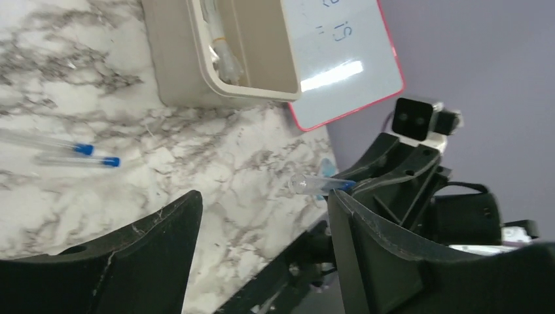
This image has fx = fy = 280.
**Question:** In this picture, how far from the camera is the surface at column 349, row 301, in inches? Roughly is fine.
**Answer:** Around 4 in.

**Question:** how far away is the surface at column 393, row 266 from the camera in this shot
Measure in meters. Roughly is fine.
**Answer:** Maybe 0.07 m.

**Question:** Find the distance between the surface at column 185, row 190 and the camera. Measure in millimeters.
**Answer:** The camera is 448 mm from the surface at column 185, row 190.

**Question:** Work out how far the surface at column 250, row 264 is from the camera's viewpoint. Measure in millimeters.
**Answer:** It's roughly 530 mm from the lens.

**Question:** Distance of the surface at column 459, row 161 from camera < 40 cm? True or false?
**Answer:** false

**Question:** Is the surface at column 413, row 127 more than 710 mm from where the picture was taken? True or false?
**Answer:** false

